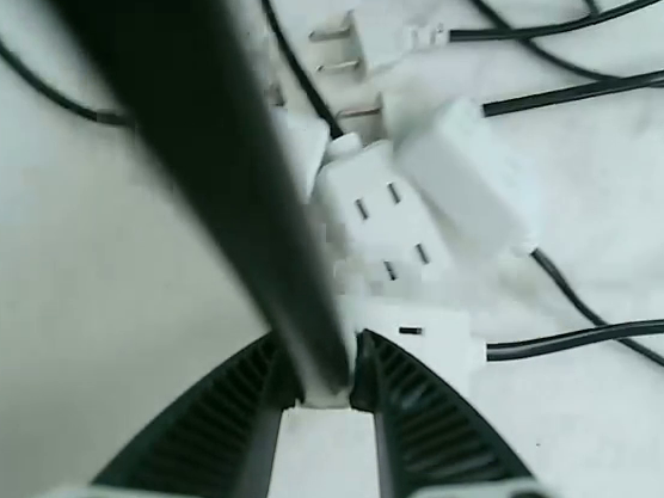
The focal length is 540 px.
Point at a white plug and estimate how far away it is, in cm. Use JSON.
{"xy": [455, 159], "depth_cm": 17.6}
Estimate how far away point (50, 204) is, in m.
0.18
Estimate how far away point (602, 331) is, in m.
0.20
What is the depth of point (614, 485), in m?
0.20
